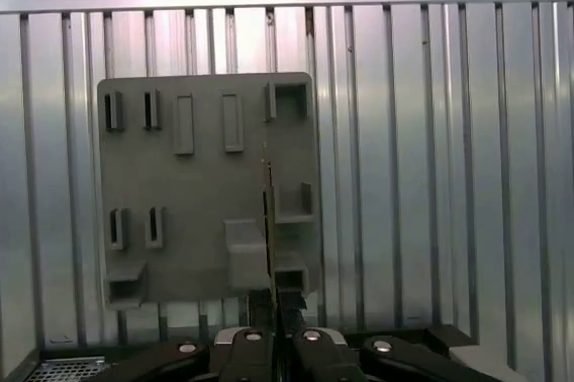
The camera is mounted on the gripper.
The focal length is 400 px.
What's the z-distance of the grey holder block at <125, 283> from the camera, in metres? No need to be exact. It's 0.36m away.
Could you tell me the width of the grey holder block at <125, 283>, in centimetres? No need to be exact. That'd be about 4cm.
